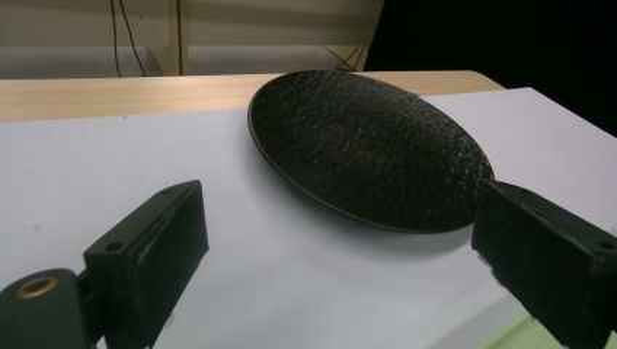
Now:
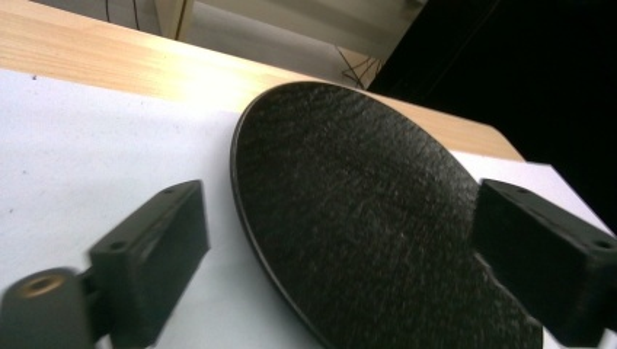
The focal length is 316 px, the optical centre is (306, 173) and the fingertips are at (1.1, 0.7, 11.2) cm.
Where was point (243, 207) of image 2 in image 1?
[264, 151]
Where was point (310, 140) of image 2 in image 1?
[301, 111]
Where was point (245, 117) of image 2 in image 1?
[252, 104]
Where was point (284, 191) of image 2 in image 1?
[289, 142]
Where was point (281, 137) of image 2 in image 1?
[279, 113]
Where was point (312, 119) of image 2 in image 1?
[299, 98]
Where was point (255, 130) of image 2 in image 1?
[260, 111]
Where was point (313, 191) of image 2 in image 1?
[309, 141]
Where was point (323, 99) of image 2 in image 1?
[304, 82]
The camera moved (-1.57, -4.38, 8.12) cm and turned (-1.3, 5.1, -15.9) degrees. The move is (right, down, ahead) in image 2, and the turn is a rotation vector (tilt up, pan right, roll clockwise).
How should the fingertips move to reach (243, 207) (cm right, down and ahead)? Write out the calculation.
In image 1: (264, 151)
Lens distortion: small
Without the rotation = (264, 151) rotated by (1.3, -5.1, 15.9) degrees = (244, 129)
Disparity in y = 129 - 207 = -78 px
Pixels from centre = 129 - 173 = -44 px
Depth = (focal length * move down - pixels from centre * move ahead) / disparity = (316 * (-4.38) - (-44) * 8.12) / (-78) = (-1384.08 - (-357.28)) / (-78) = -1026.8 / (-78) = 13.2 cm
Right of the camera = (x - centre x) * depth / focal length = (243 - 306) * 13.2 / 316 = -2.6 cm
Down from the camera = (y - centre y) * depth / focal length = (207 - 173) * 13.2 / 316 = 1.4 cm
Offset = (right, down, depth) - fingertips = (-2.6, 1.4, 13.2) - (1.1, 0.7, 11.2) = (-3.7, 0.7, 2.0) cm
Between the fingers? no
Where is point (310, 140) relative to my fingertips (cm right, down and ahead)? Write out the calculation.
In image 1: (301, 111)
Lens distortion: small
Without the rotation = (301, 111) rotated by (1.3, -5.1, 15.9) degrees = (291, 101)
Disparity in y = 101 - 140 = -39 px
Pixels from centre = 101 - 173 = -72 px
Depth = (focal length * move down - pixels from centre * move ahead) / disparity = (316 * (-4.38) - (-72) * 8.12) / (-39) = (-1384.08 - (-584.64)) / (-39) = -799.44 / (-39) = 20.5 cm
Right of the camera = (x - centre x) * depth / focal length = (310 - 306) * 20.5 / 316 = 0.3 cm
Down from the camera = (y - centre y) * depth / focal length = (140 - 173) * 20.5 / 316 = -2.1 cm
Offset = (right, down, depth) - fingertips = (0.3, -2.1, 20.5) - (1.1, 0.7, 11.2) = (-0.8, -2.8, 9.3) cm
Between the fingers? no
